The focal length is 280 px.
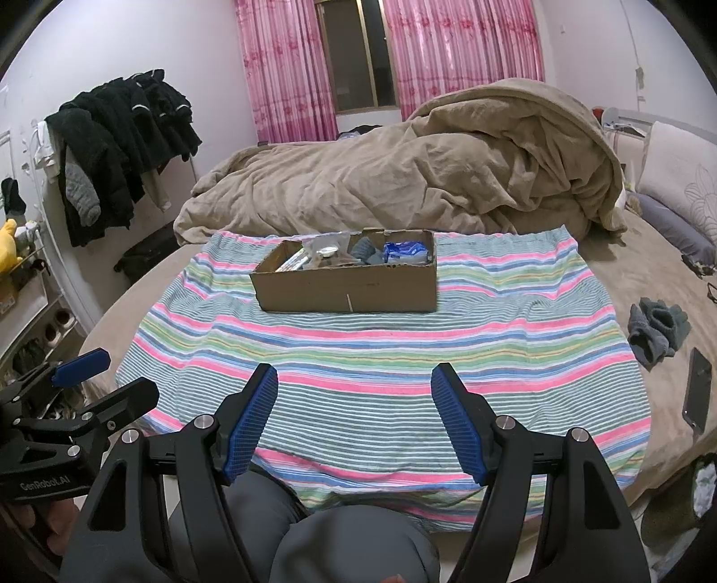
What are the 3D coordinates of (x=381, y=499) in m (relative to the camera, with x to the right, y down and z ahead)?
(0.025, 0.190, 0.204)

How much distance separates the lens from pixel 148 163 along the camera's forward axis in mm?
1152

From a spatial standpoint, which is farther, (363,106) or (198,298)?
(363,106)

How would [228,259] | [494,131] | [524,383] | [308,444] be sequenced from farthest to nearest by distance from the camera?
[228,259]
[494,131]
[524,383]
[308,444]

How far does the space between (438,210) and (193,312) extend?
48.6cm

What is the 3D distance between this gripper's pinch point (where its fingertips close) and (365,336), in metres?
0.200

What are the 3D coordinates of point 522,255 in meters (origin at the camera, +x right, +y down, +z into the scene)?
(0.292, -0.067, 0.412)

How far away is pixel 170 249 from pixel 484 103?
65.47 inches

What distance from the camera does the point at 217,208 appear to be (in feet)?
2.323

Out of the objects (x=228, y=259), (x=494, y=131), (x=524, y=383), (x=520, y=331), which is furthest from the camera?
(x=228, y=259)

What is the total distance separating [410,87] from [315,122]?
40.51 inches

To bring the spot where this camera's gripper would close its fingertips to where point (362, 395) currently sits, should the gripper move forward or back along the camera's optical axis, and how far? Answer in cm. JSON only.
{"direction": "forward", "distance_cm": 13.0}

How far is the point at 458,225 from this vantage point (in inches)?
19.96

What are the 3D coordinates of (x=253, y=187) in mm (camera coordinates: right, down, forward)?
(-273, -290, 679)

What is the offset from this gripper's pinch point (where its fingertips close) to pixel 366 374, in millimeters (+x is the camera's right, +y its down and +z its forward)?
(12, 46, 149)

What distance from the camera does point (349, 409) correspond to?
0.249 metres

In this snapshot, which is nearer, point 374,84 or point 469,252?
point 469,252

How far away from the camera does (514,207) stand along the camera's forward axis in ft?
1.535

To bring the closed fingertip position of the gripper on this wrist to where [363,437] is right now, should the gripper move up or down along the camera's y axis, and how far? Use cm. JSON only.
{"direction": "down", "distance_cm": 9.5}

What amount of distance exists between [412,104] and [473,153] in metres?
2.351

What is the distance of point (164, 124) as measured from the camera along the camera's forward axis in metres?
1.162

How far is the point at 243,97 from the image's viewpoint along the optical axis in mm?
2273

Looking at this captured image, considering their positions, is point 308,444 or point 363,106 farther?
point 363,106

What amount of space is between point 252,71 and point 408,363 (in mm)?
3372

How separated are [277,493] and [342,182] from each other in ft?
1.893

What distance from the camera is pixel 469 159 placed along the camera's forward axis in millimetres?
457

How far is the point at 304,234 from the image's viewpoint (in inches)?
23.52
